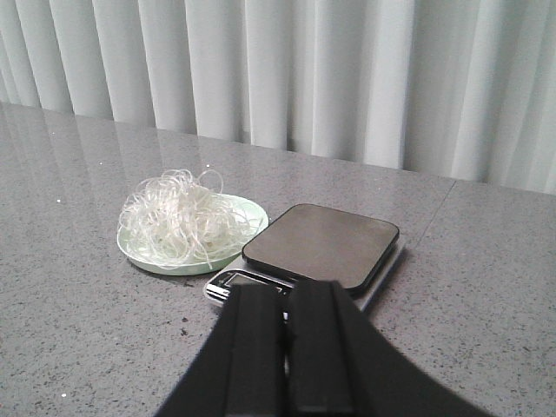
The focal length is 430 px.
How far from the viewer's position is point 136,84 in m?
1.066

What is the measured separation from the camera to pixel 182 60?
96.4cm

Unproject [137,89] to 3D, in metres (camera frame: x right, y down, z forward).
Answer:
(-0.342, -0.272, 1.070)

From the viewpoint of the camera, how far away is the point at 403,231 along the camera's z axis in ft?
1.821

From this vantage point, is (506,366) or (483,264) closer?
(506,366)

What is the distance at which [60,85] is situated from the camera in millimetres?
1131

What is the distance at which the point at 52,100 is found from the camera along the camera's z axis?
3.770 ft

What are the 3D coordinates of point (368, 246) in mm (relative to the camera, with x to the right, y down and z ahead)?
(100, 51, 456)

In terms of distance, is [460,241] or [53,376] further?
[460,241]

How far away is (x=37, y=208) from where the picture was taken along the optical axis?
2.100 feet

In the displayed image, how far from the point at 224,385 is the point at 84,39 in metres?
1.156

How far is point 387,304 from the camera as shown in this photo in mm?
426

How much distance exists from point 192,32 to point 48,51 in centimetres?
45.7

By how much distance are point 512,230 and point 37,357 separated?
54.7 cm

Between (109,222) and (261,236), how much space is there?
0.240 m

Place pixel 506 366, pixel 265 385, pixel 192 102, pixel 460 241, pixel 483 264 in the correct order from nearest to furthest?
pixel 265 385 < pixel 506 366 < pixel 483 264 < pixel 460 241 < pixel 192 102

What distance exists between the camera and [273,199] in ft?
2.134

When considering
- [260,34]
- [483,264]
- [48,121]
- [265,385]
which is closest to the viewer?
[265,385]

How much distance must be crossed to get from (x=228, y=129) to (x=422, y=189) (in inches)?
18.30

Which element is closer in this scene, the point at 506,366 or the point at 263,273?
the point at 506,366

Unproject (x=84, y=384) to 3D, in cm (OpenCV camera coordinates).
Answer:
(-15.4, 15.0, 34.8)

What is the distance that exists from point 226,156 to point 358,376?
0.769m

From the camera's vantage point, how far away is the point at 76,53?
1.058 m
